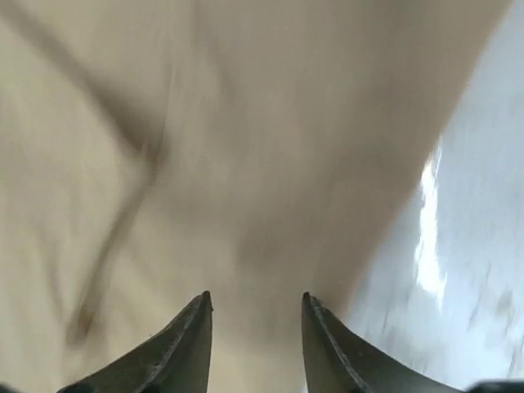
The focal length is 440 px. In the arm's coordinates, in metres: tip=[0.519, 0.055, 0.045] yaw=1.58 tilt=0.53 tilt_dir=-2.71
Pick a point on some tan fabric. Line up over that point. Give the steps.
Tan fabric: at (289, 102)
Going straight down, the gripper lands at: (275, 265)
Offset right in the image ≈ 0.006 m
Offset up in the image ≈ 0.064 m
Image right, in the arm's axes = (cos(yaw), sin(yaw)) = (cos(1.58), sin(1.58)) = (-0.009, 1.000)
Image up, in the arm's axes = (-sin(yaw), cos(yaw)) = (-1.000, -0.009)
Move = offset right × image right + offset up × image up = 0.006 × (-0.009, 1.000) + 0.064 × (-1.000, -0.009) = (-0.064, 0.005) m
New position = tip + move = (0.519, 0.055) + (-0.064, 0.005) = (0.455, 0.060) m
Distance to move = √((-0.064)² + 0.005²) = 0.064 m
Lined up before the move (within 0.02 m)? 0.064 ≥ 0.02, so no
